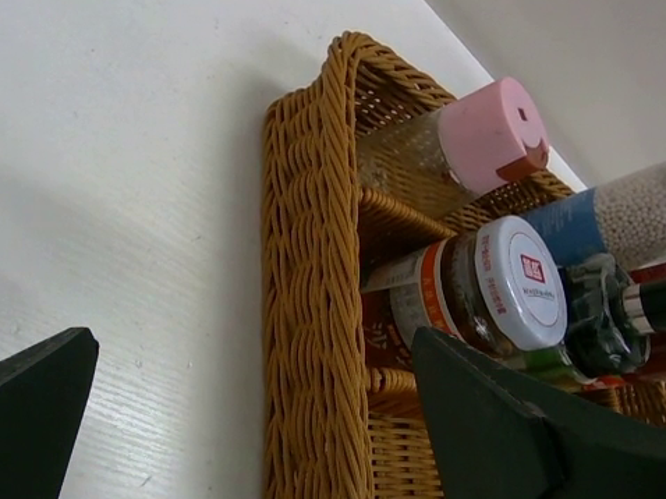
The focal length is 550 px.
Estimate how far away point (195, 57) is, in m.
0.292
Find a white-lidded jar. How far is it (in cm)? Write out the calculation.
Pixel: (658, 215)
Endpoints: (618, 179), (645, 264)
Size in the image = sqrt((645 - 618)**2 + (264 - 179)**2) = 89 px
Physical size ~ 5.5 cm
Depth = focal length * physical size / size in the image = 550 * 5.5 / 89 = 34.0 cm
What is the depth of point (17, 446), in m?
0.107
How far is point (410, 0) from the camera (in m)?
0.490
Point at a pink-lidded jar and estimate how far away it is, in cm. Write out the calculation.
Pixel: (438, 160)
Endpoints: (434, 110), (471, 200)
Size in the image = sqrt((471 - 434)**2 + (200 - 110)**2) = 97 px
Physical size ~ 4.8 cm
Depth = focal length * physical size / size in the image = 550 * 4.8 / 97 = 27.2 cm
